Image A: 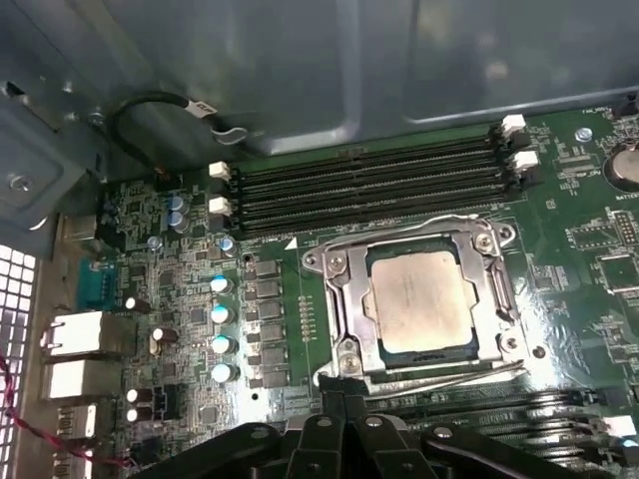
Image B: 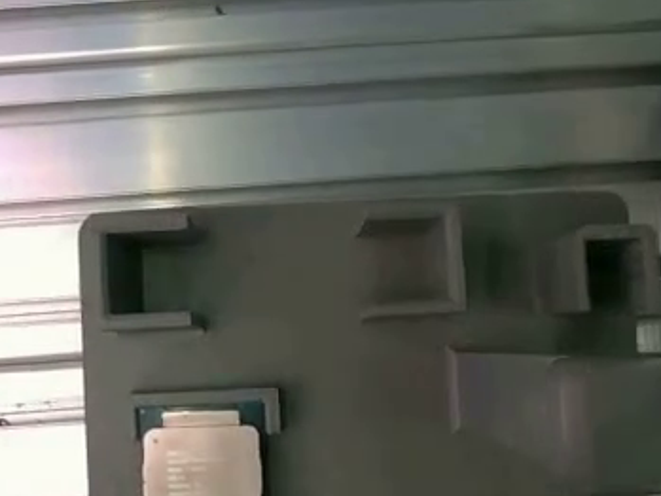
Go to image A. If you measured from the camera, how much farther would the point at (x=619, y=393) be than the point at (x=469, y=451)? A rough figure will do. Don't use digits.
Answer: two inches
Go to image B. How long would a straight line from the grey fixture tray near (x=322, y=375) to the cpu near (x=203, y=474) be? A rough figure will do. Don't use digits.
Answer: two inches
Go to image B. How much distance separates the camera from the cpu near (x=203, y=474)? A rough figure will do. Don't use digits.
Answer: eleven inches
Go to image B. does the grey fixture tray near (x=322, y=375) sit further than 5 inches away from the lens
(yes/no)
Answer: yes
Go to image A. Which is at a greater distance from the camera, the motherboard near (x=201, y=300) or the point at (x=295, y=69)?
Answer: the motherboard near (x=201, y=300)
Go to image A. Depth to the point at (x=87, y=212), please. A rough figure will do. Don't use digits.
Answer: eight inches
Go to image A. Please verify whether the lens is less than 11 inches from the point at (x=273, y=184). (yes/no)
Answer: yes
